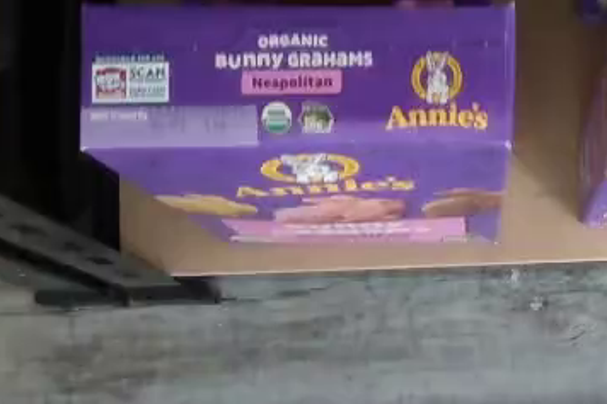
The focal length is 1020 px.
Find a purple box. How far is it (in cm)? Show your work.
Pixel: (292, 126)
Edge pixels: (82, 125), (512, 125)
Size in pixels = 512 - 82 = 430 px
Physical size ≈ 13.5 cm
Depth = focal length * physical size / size in pixels = 1020 * 13.5 / 430 = 32.0 cm
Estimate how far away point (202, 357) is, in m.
0.596
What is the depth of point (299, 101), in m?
0.320
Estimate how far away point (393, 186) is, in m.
0.380
